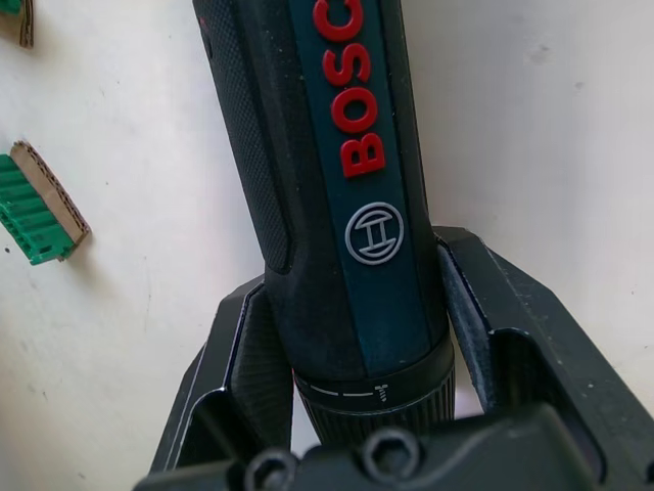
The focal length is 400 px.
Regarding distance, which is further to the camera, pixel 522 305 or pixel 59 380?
pixel 59 380

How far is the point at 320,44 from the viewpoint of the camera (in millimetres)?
59

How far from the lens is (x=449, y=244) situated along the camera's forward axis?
0.263 feet

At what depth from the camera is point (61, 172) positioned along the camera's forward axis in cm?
13.7

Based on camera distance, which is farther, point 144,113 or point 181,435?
point 144,113

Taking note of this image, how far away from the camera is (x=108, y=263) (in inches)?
5.58

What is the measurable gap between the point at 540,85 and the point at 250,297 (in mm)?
75

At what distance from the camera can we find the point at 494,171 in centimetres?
9.2

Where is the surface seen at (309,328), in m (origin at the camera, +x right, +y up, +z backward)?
(-0.003, -0.017, -0.076)

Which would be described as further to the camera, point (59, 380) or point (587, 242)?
point (59, 380)

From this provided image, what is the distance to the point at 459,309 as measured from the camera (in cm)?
7.3

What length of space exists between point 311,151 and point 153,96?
0.226ft

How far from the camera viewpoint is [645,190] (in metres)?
0.086

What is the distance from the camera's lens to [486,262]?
7.4cm

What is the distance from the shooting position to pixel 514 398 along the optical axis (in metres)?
0.063

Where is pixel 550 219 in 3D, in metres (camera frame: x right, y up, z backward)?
(0.053, 0.005, -0.094)

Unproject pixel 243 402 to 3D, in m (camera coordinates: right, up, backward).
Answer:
(-0.013, -0.026, -0.064)

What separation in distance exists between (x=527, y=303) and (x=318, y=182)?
1.53 inches

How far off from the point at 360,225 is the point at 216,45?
38 millimetres

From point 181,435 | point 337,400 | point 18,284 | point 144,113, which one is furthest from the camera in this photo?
point 18,284

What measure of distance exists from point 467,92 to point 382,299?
0.162 feet

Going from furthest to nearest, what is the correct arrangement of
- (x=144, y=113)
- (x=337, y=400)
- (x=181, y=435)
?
(x=144, y=113), (x=337, y=400), (x=181, y=435)

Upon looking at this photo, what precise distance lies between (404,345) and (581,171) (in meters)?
0.056
